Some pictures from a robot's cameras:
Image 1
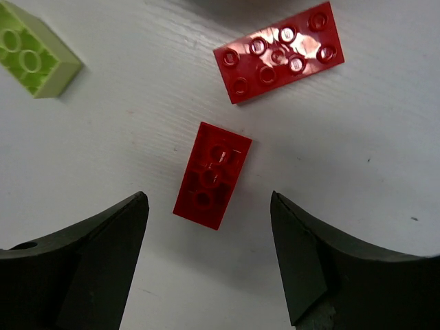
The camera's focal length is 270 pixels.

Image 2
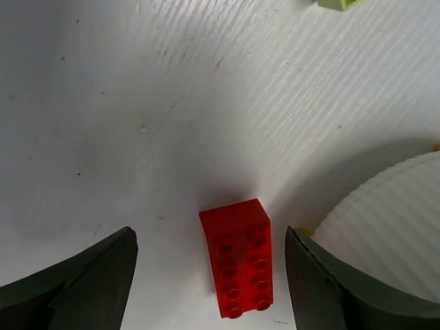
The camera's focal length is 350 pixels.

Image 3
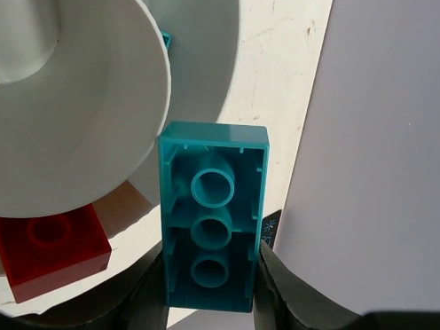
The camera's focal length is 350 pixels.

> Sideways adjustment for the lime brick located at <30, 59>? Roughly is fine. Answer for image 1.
Left by 4 inches.
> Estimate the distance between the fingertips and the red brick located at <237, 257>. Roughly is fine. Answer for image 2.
~1 inch.
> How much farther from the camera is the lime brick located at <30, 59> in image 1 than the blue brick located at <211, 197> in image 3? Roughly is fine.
2 inches.
